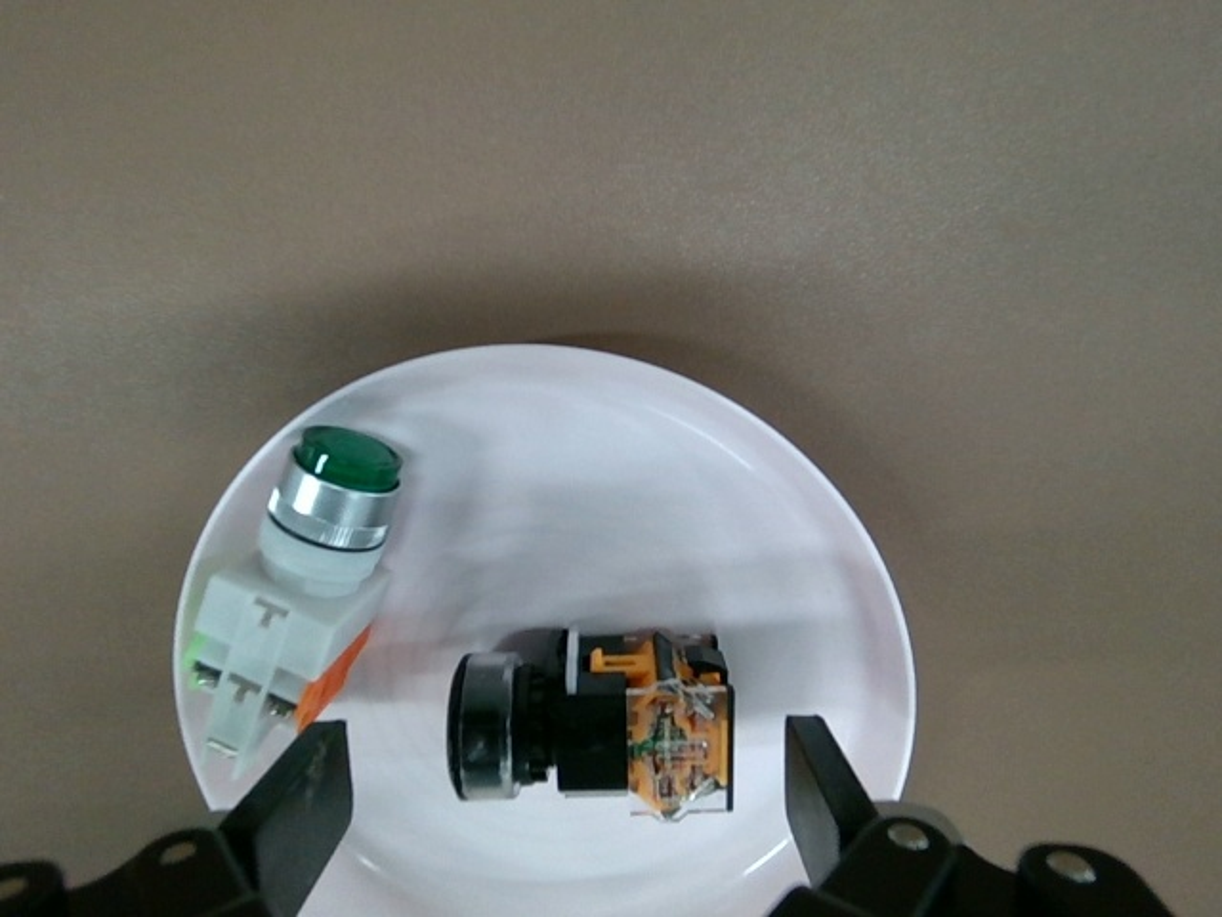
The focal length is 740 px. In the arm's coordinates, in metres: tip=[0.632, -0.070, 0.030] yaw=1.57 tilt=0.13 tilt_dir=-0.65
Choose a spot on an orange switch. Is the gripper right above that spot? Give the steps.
Orange switch: pixel (583, 738)
Where the gripper would land: (569, 716)
Gap right in the picture ≈ 0.003 m
Gap up in the picture ≈ -0.005 m
Picture right, in the arm's axes = (cos(yaw), sin(yaw)) = (cos(1.57), sin(1.57)) = (0.001, 1.000)
Picture up, in the arm's axes = (-sin(yaw), cos(yaw)) = (-1.000, 0.001)
Move = gap right × picture right + gap up × picture up = 0.003 × (0.001, 1.000) + (-0.005) × (-1.000, 0.001) = (0.005, 0.003) m
New position = tip + move = (0.632, -0.070) + (0.005, 0.003) = (0.637, -0.067) m
Distance to move = √(0.005² + 0.003²) = 0.006 m
Lined up (within 0.02 m)? 0.006 < 0.02, so yes
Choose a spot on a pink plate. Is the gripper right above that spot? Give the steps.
Pink plate: pixel (631, 480)
Where the gripper would land: (569, 716)
Gap right in the picture ≈ 0.013 m
Gap up in the picture ≈ 0.050 m
Picture right, in the arm's axes = (cos(yaw), sin(yaw)) = (cos(1.57), sin(1.57)) = (0.001, 1.000)
Picture up, in the arm's axes = (-sin(yaw), cos(yaw)) = (-1.000, 0.001)
Move = gap right × picture right + gap up × picture up = 0.013 × (0.001, 1.000) + 0.050 × (-1.000, 0.001) = (-0.050, 0.013) m
New position = tip + move = (0.632, -0.070) + (-0.050, 0.013) = (0.582, -0.057) m
Distance to move = √((-0.050)² + 0.013²) = 0.052 m
Lined up (within 0.02 m)? 0.052 ≥ 0.02, so no
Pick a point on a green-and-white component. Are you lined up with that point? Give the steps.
Green-and-white component: pixel (316, 554)
Where the gripper would land: (569, 716)
Gap right in the picture ≈ -0.055 m
Gap up in the picture ≈ 0.039 m
Picture right, in the arm's axes = (cos(yaw), sin(yaw)) = (cos(1.57), sin(1.57)) = (0.001, 1.000)
Picture up, in the arm's axes = (-sin(yaw), cos(yaw)) = (-1.000, 0.001)
Move = gap right × picture right + gap up × picture up = -0.055 × (0.001, 1.000) + 0.039 × (-1.000, 0.001) = (-0.039, -0.055) m
New position = tip + move = (0.632, -0.070) + (-0.039, -0.055) = (0.593, -0.125) m
Distance to move = √((-0.039)² + (-0.055)²) = 0.067 m
Lined up (within 0.02 m)? 0.067 ≥ 0.02, so no
